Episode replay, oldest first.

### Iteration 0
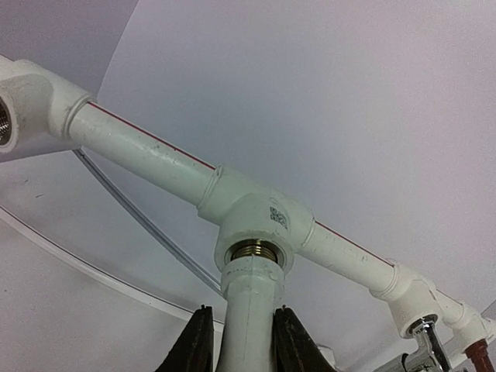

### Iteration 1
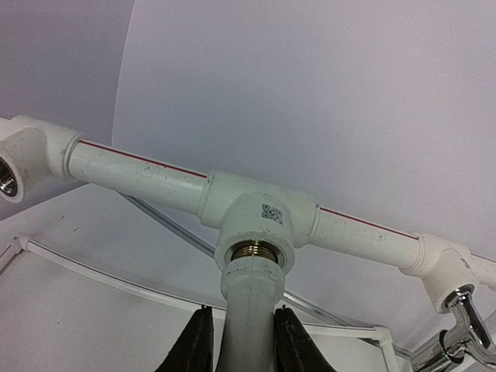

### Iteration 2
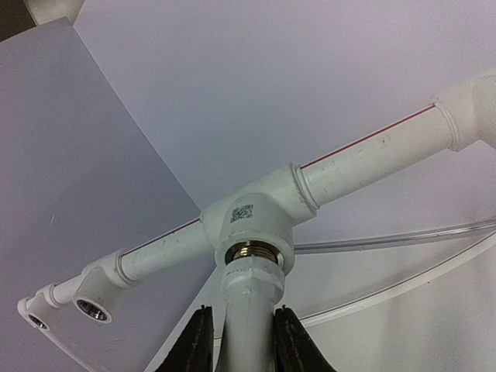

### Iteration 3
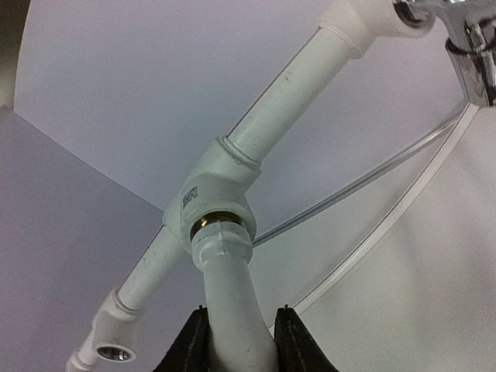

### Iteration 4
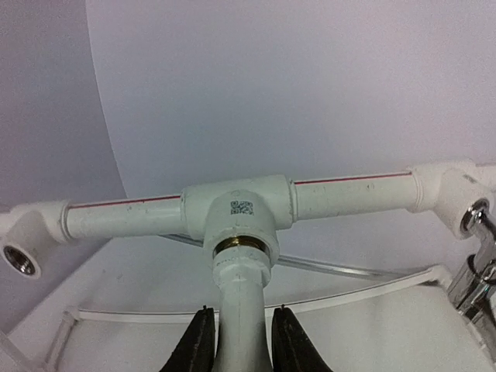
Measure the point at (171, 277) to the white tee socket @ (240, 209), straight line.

~58.0 centimetres

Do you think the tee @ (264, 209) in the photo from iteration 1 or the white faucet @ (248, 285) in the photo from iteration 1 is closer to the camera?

The white faucet

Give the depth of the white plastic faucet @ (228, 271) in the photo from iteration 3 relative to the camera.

~10.1 centimetres

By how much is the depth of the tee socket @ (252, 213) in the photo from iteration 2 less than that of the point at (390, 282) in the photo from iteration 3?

27.4 centimetres

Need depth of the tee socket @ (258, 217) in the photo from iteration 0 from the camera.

~12.8 centimetres

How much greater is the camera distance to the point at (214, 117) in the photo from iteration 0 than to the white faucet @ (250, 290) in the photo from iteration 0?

~47.3 centimetres

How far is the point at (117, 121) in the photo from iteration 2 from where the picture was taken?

~73.7 centimetres

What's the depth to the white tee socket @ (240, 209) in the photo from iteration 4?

~13.2 centimetres

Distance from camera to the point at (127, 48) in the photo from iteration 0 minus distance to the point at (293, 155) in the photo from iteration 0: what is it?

~10.5 centimetres

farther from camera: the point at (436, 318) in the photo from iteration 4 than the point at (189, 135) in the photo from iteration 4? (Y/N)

N

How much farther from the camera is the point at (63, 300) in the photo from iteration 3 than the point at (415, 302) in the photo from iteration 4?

7.8 centimetres

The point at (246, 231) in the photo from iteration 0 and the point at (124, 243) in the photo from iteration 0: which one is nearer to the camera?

The point at (246, 231) in the photo from iteration 0

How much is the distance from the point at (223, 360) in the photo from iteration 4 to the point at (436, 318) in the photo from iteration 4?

~57.5 centimetres

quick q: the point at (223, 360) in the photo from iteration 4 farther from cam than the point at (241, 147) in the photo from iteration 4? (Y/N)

N

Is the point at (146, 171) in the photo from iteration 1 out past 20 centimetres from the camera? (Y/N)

N

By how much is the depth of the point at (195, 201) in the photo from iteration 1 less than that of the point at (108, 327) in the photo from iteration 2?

44.5 centimetres

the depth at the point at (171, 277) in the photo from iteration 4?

~63.7 centimetres

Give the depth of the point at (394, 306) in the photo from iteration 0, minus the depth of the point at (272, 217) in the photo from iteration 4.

3.0 centimetres

